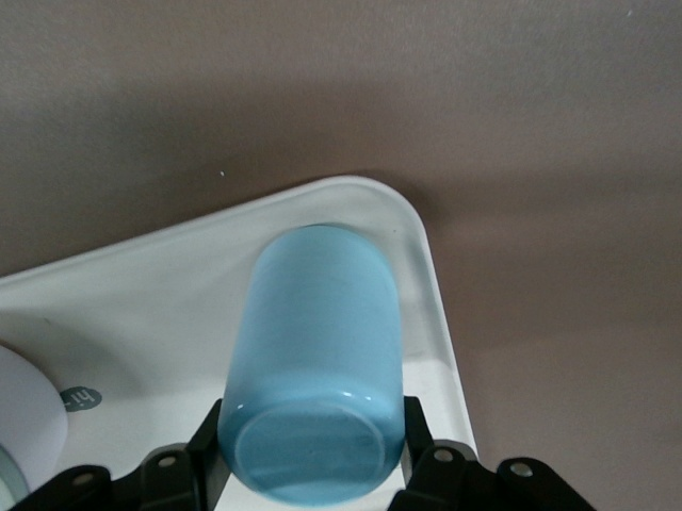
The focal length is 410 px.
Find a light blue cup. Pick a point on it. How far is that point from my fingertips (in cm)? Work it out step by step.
Where the fingertips would meet: at (318, 416), depth: about 16.4 cm
Light blue cup: at (311, 426), depth: about 12.1 cm
Forward = object depth - fingertip depth = 12.1 - 16.4 = -4.3 cm
Right of the fingertips: about 0.1 cm
Down from the fingertips: about -1.3 cm
Distance = sqrt(forward^2 + right^2 + down^2) = sqrt((-4.3)^2 + 0.1^2 + (-1.3)^2) = 4.5 cm
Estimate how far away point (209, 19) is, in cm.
15.0
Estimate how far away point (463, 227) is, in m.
0.185
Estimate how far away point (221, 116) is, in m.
0.164
